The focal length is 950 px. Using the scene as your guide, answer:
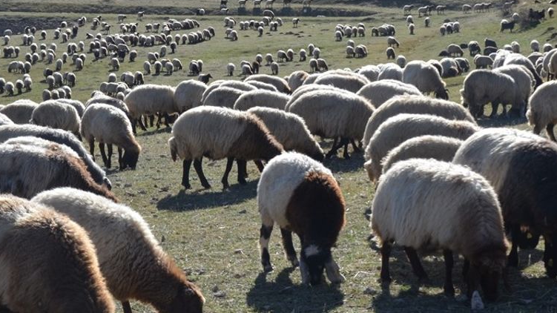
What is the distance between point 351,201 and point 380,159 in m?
0.83

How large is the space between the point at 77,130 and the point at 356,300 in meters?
17.3

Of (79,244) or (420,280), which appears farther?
(420,280)

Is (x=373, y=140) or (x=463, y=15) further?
(x=463, y=15)

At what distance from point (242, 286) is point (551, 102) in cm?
1022

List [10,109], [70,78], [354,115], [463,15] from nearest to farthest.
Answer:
[354,115]
[10,109]
[70,78]
[463,15]

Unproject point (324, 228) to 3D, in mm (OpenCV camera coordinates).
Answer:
(547, 850, 11287)

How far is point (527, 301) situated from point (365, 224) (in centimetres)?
422

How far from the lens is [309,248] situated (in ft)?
36.4

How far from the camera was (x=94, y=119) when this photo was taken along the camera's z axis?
2269cm

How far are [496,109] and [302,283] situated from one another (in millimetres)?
15789

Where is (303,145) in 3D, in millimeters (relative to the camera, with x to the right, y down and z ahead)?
(516, -221, 19371)

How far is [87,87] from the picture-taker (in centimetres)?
4159

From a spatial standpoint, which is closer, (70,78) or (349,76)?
(349,76)

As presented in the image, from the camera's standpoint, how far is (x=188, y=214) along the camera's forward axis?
51.5ft

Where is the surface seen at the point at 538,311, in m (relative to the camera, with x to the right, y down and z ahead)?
(2.61, 1.55, 9.52)

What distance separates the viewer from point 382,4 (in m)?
66.9

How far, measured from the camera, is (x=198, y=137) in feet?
59.6

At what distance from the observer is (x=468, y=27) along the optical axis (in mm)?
49937

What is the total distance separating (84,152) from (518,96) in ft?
43.2

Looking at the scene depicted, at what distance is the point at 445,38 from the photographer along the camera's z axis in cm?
4668

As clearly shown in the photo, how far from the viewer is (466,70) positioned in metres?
36.5

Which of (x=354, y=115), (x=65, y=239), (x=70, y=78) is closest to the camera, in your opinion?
(x=65, y=239)
